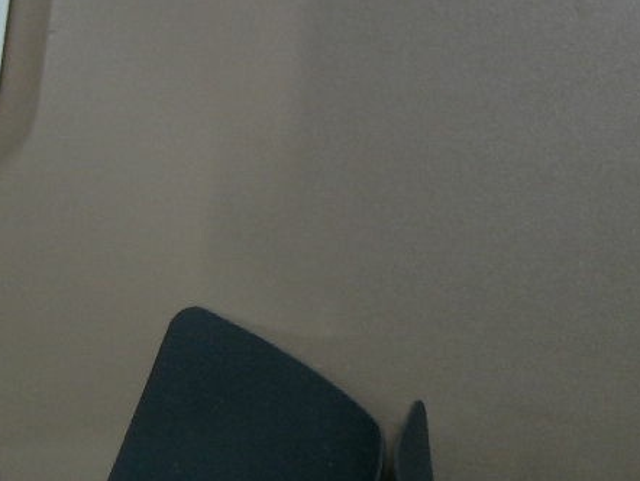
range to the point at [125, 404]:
9.8 inches
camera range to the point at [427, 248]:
8.8 inches
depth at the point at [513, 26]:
8.7 inches
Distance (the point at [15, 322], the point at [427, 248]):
6.5 inches
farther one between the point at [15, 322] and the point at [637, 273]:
The point at [15, 322]
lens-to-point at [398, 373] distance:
8.7 inches
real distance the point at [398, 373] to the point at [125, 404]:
4.1 inches
